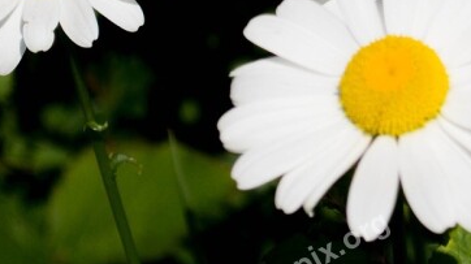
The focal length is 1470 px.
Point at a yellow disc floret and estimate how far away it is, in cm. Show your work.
Pixel: (393, 86)
Endpoints: (344, 107), (444, 65)
Size in the image = √((444 − 344)² + (107 − 65)²) = 108 px
True size ≈ 1.5 cm
Depth = focal length × true size ÷ size in the image = 1470 × 1.5 ÷ 108 = 20.4 cm
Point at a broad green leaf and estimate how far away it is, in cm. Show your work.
Pixel: (138, 199)
Endpoints: (50, 230), (229, 176)
Size in the image = √((229 − 50)² + (230 − 176)²) = 187 px
True size ≈ 4.2 cm
Depth = focal length × true size ÷ size in the image = 1470 × 4.2 ÷ 187 = 33.0 cm
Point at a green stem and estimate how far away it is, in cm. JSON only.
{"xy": [115, 193], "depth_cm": 22.9}
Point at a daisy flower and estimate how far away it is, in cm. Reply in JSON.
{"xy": [401, 96], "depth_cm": 20.4}
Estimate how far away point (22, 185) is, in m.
0.39
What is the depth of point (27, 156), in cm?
39.5
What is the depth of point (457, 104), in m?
0.21
